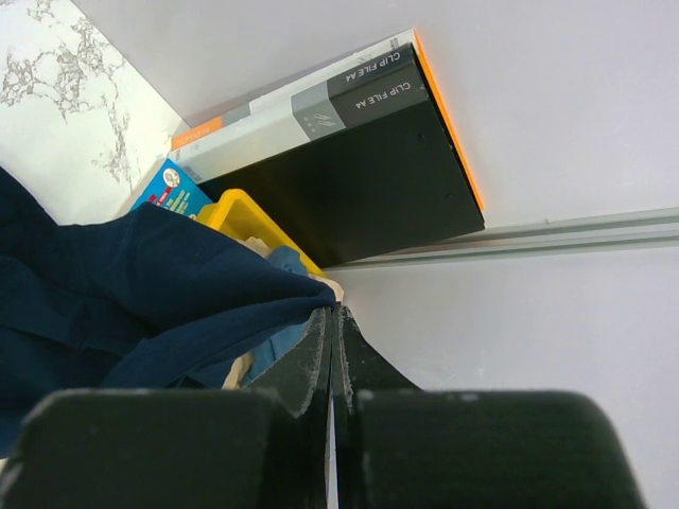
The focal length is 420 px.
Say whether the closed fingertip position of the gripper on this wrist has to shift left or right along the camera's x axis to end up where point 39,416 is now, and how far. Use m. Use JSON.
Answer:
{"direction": "left", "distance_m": 0.022}

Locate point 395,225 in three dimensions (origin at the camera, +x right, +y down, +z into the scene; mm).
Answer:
(71, -37, 511)

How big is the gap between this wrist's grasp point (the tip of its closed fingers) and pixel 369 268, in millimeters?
486

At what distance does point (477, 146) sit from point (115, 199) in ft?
1.29

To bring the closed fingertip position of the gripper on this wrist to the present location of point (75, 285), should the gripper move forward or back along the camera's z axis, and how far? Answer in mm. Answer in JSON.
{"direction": "forward", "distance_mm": 195}

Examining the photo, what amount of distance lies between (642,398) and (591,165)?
0.23 m

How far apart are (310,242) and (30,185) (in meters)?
0.32

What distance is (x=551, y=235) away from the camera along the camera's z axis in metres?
0.48

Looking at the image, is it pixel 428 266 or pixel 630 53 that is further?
pixel 428 266

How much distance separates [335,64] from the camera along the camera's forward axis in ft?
1.28

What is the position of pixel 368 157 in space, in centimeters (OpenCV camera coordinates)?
(3.2, -10.2, 43.1)

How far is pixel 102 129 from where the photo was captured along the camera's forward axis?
1.438ft

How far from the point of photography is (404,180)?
1.473 feet

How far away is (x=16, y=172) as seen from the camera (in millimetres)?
371

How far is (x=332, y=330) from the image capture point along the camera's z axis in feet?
0.38

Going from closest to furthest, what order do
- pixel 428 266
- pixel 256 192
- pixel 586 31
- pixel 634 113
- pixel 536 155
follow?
pixel 586 31 < pixel 634 113 < pixel 536 155 < pixel 256 192 < pixel 428 266

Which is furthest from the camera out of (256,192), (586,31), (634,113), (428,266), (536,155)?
(428,266)

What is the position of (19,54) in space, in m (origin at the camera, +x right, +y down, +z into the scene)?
(-0.295, -0.186, 0.381)

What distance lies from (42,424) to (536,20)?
1.309 ft

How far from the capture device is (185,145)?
19.07 inches

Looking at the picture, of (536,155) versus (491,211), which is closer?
(536,155)

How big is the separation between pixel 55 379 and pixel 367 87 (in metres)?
0.35

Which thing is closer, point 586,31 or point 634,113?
point 586,31

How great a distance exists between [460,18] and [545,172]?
0.622 ft

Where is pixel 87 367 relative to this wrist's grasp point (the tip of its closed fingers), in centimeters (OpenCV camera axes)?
(-19.7, 6.8, 17.7)

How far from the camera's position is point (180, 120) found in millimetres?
519

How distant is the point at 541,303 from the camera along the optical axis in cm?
46.6
